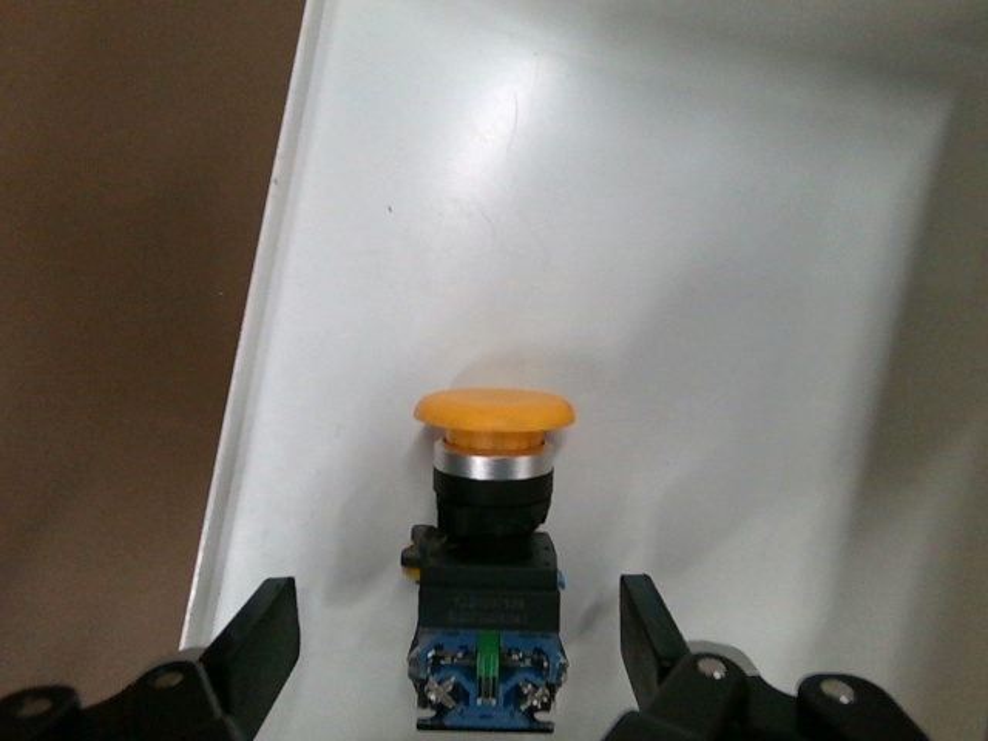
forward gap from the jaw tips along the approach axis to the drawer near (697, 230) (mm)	13
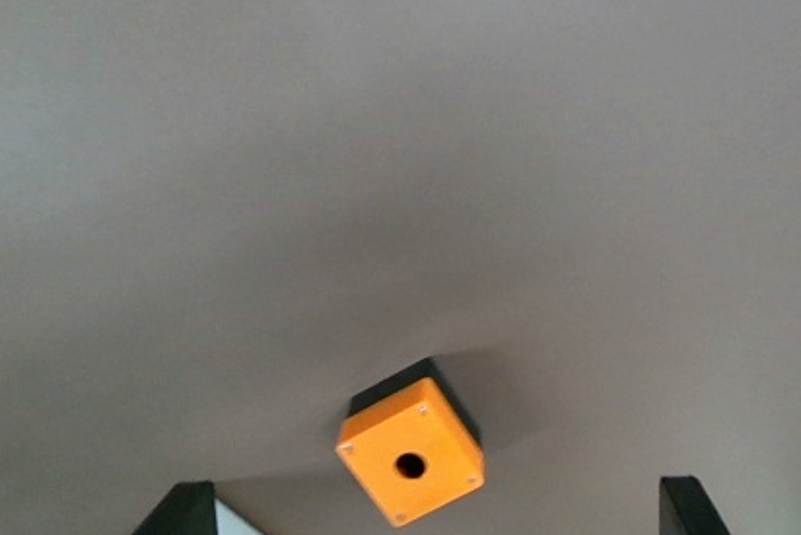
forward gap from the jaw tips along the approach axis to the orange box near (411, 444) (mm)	329
